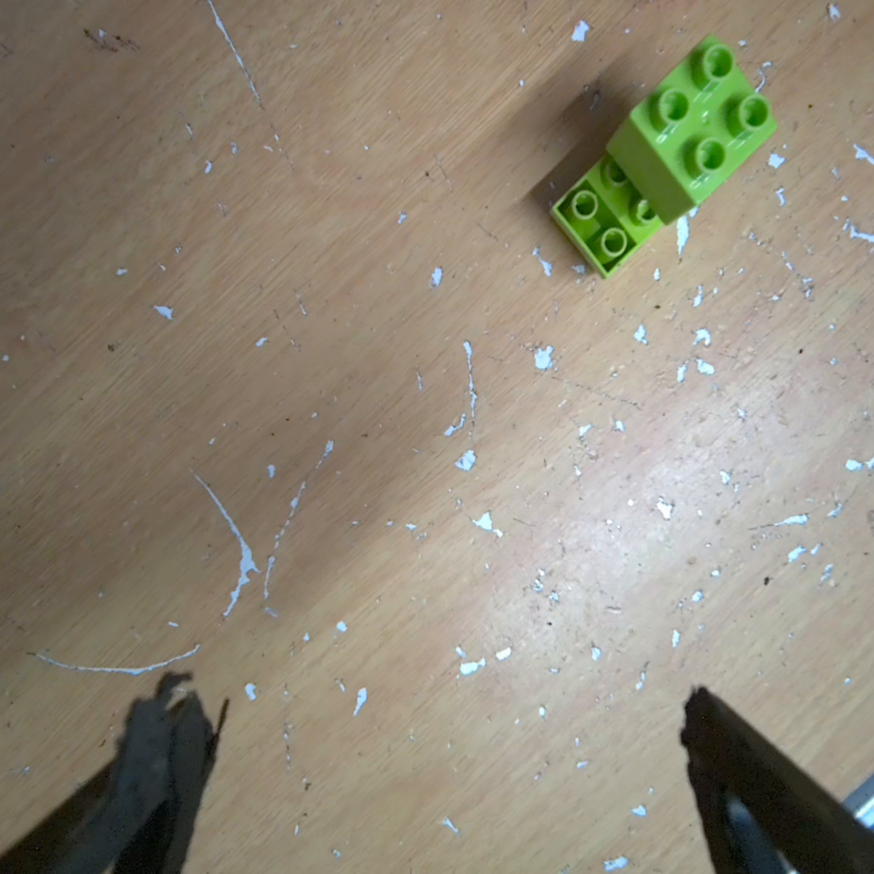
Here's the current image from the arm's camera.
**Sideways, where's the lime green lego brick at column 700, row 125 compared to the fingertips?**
Right 2.9 inches

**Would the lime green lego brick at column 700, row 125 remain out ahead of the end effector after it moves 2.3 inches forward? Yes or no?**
Yes

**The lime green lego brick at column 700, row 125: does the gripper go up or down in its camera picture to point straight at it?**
Up

